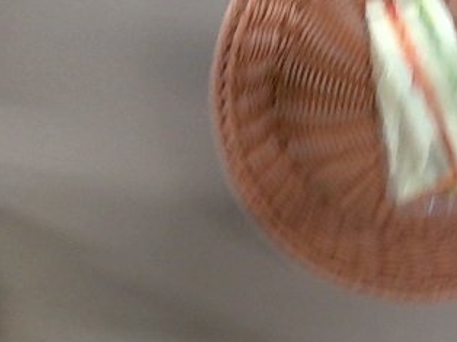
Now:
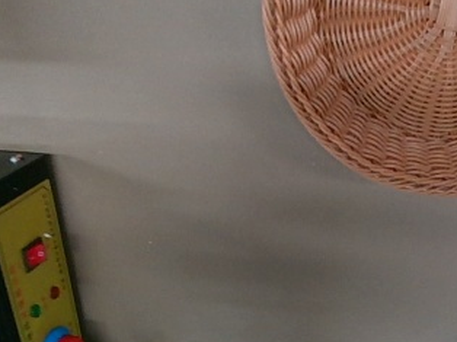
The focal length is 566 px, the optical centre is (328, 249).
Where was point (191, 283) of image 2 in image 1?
out of view
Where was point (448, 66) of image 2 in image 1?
hidden
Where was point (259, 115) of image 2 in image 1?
[201, 182]
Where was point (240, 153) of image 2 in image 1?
[177, 218]
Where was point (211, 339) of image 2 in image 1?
out of view
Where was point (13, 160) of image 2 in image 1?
out of view
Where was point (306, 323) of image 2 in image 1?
out of view
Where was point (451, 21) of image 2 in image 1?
hidden
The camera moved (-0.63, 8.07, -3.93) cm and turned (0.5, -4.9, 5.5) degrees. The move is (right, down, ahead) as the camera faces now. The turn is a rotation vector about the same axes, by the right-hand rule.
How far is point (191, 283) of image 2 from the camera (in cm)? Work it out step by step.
In image 1: out of view, so can't triangulate
Depth by eye ~ 61.6 cm
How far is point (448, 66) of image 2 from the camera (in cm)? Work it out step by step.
In image 1: hidden, so can't triangulate
Depth by eye ~ 47.9 cm
